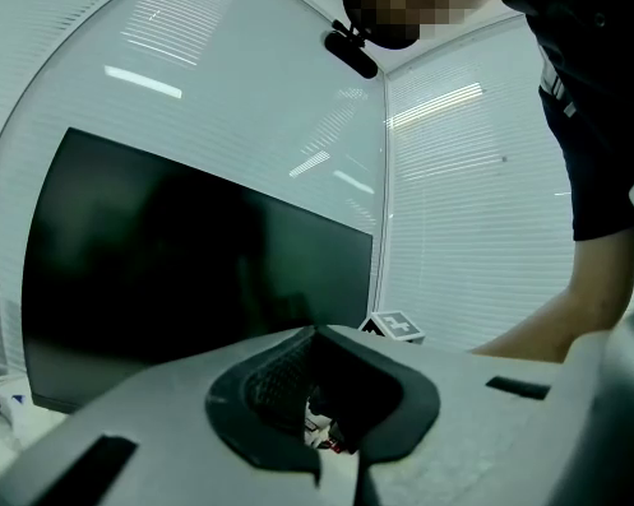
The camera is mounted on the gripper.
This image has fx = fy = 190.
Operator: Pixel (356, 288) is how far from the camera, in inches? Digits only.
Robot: 18.2
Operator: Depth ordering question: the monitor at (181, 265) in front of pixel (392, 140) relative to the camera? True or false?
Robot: true
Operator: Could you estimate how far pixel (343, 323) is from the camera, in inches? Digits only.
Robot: 17.4
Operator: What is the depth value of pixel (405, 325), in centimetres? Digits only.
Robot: 27.6
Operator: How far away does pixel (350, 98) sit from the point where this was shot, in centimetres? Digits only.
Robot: 69.7
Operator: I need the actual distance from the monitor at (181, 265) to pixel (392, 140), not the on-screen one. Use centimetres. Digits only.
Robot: 105.2
